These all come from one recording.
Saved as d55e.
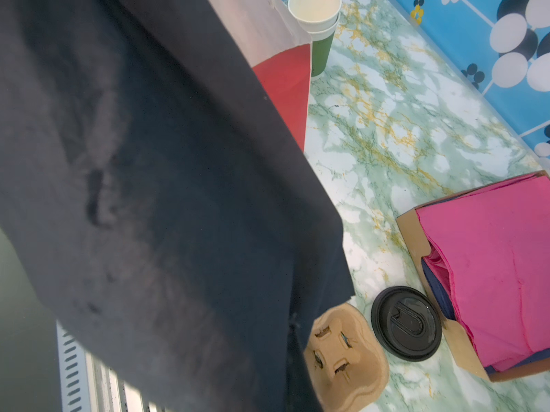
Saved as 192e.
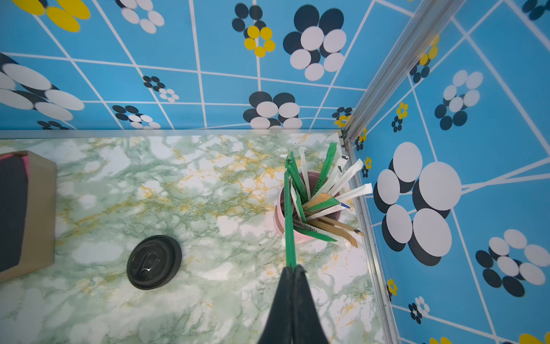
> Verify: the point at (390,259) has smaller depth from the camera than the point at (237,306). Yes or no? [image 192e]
no
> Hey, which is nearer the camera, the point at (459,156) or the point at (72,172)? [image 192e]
Looks like the point at (459,156).
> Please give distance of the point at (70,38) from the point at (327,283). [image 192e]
~63.0 centimetres
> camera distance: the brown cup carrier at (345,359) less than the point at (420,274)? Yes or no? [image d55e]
yes
